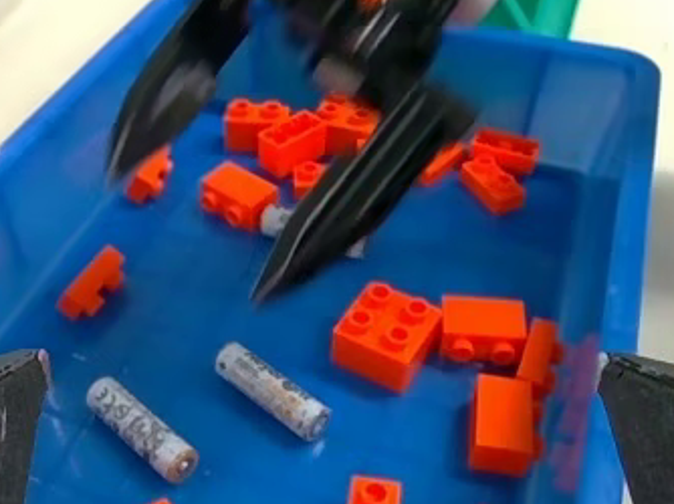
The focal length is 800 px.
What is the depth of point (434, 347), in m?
0.30
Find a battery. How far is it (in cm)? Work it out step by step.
Location: (251, 375)
Endpoints: (219, 351), (324, 430)
Size in the image = √((324 − 219)² + (430 − 351)²) = 131 px
Actual size ≈ 4.8 cm
Depth = focal length × actual size ÷ size in the image = 800 × 4.8 ÷ 131 = 29.3 cm
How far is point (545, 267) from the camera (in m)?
0.33
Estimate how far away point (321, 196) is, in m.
0.22
